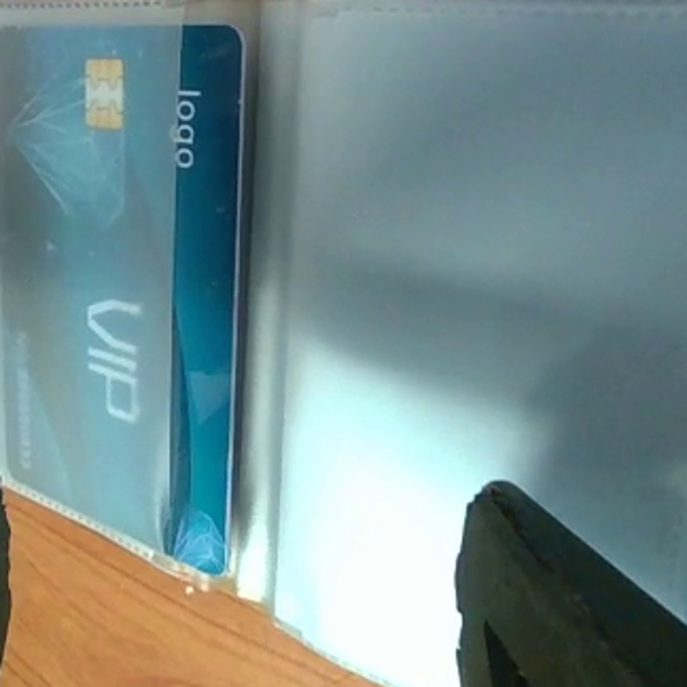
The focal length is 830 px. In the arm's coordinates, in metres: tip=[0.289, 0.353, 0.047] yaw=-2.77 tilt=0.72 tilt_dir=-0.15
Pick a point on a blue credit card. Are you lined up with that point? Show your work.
Blue credit card: pixel (119, 151)
Going straight down, the gripper lands at: (354, 438)
Offset right in the picture ≈ -0.040 m
Offset up in the picture ≈ 0.039 m
Picture right, in the arm's axes = (cos(yaw), sin(yaw)) = (cos(-2.77), sin(-2.77)) = (-0.932, -0.363)
Picture up, in the arm's axes = (-sin(yaw), cos(yaw)) = (0.363, -0.932)
Move = offset right × picture right + offset up × picture up = -0.040 × (-0.932, -0.363) + 0.039 × (0.363, -0.932) = (0.051, -0.022) m
Goal = tip + move = (0.289, 0.353) + (0.051, -0.022) = (0.340, 0.331) m
Length of the move = √(0.051² + (-0.022)²) = 0.056 m
Lined up (within 0.02 m)? 0.056 ≥ 0.02, so no
